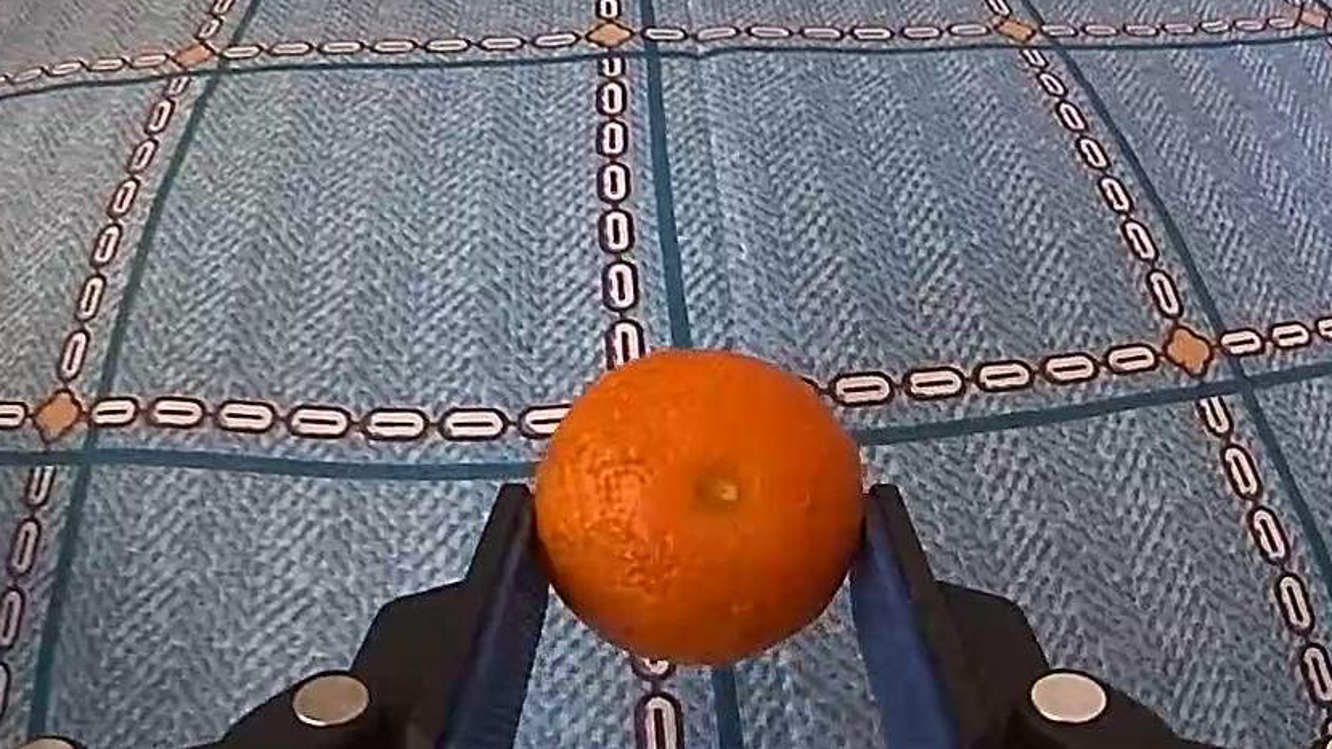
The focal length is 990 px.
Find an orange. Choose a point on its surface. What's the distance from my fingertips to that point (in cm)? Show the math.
Where the fingertips would meet: at (689, 526), depth ≈ 13.1 cm
Orange: at (698, 494), depth ≈ 10.3 cm
Forward = object depth − fingertip depth = 10.3 − 13.1 = -2.8 cm
Right of the fingertips ≈ 0.1 cm
Down from the fingertips ≈ -1.1 cm
Distance = √(forward² + right² + down²) = √((-2.8)² + 0.1² + (-1.1)²) = 3.0 cm
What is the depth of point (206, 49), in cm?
27.5
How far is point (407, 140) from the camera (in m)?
0.248
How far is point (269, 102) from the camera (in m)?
0.255
